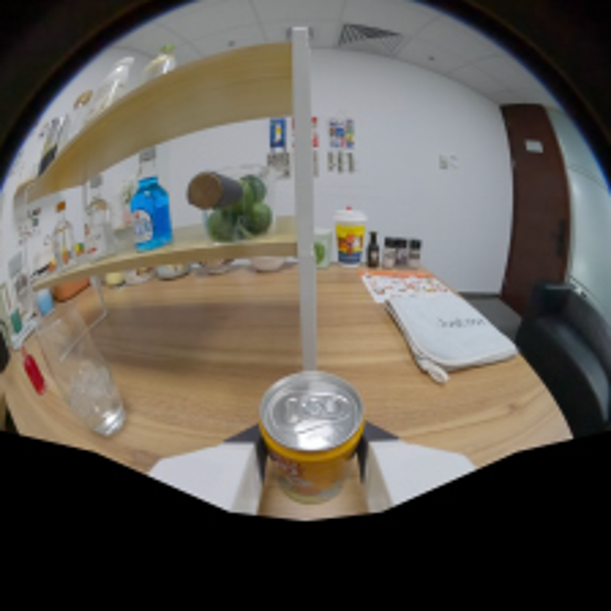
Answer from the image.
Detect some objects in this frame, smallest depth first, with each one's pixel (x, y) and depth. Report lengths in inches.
glass jar: [238, 203], 5.7 in
blue liquid bottle: [151, 225], 6.4 in
wooden shelf: [192, 244], 6.9 in
white fabric pouch: [445, 334], 11.5 in
spice jar: [415, 246], 23.0 in
spice jar: [402, 252], 23.3 in
spice jar: [388, 257], 23.6 in

